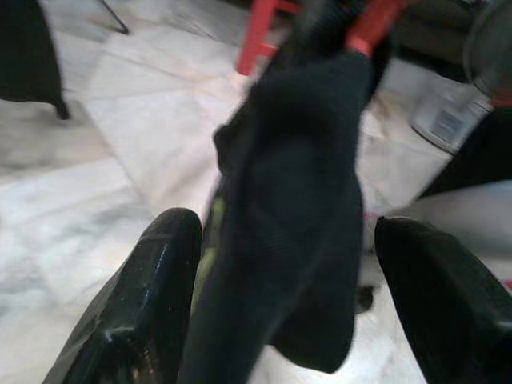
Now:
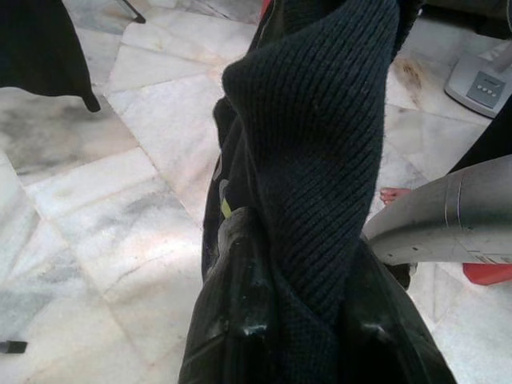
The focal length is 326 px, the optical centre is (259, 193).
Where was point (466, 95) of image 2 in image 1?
[429, 130]
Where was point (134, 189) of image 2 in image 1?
[105, 198]
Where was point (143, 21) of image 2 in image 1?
[127, 32]
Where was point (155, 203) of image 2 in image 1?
[128, 215]
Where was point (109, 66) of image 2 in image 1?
[88, 72]
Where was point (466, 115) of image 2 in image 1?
[428, 148]
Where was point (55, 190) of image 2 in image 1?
[20, 195]
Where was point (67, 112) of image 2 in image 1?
[39, 115]
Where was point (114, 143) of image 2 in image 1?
[88, 151]
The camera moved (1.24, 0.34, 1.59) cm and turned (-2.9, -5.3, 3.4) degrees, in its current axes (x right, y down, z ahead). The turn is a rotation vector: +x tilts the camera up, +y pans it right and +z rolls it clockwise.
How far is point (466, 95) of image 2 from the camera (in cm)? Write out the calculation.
Match in image 1: (429, 130)
Lens distortion: small
Without the rotation = (429, 130) rotated by (2.9, 5.3, -3.4) degrees = (467, 97)
Shift in y = 97 - 95 = 2 px, too small to triangulate
Depth: about 110.0 cm
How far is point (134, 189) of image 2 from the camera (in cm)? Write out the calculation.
Match in image 1: (105, 198)
Lens distortion: small
Without the rotation = (105, 198) rotated by (2.9, 5.3, -3.4) degrees = (141, 190)
Shift in x = 141 - 134 = 7 px, too small to triangulate
Depth: about 86.0 cm
